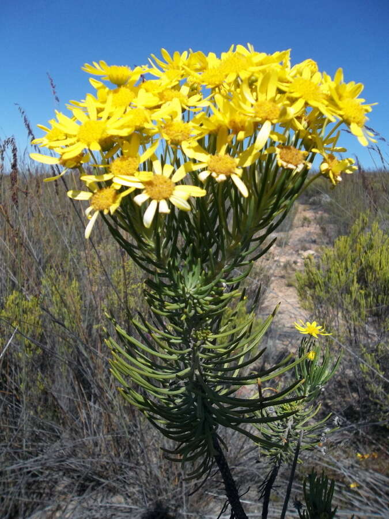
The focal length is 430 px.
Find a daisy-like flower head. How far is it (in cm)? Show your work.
Position in the image: (89, 129)
Edges: (51, 143), (126, 120)
Apparent size = √((126 - 51)² + (143 - 120)²) = 78 px
True size ≈ 3.5 cm
Depth = focal length · true size / apparent size = 430 · 3.5 / 78 = 19.3 cm
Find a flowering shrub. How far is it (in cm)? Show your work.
Position in the image: (207, 228)
Edges: (200, 52), (235, 515)
Apparent size = √((235 - 200)² + (515 - 52)²) = 464 px
True size ≈ 22.5 cm
Depth = focal length · true size / apparent size = 430 · 22.5 / 464 = 20.9 cm
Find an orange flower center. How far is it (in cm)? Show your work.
Position in the image: (306, 90)
Edges: (291, 82), (323, 98)
Apparent size = √((323 - 291)² + (98 - 82)²) = 36 px
True size ≈ 1.5 cm
Depth = focal length · true size / apparent size = 430 · 1.5 / 36 = 17.9 cm
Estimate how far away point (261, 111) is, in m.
0.18
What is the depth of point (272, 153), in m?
0.19
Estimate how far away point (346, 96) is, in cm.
19.4
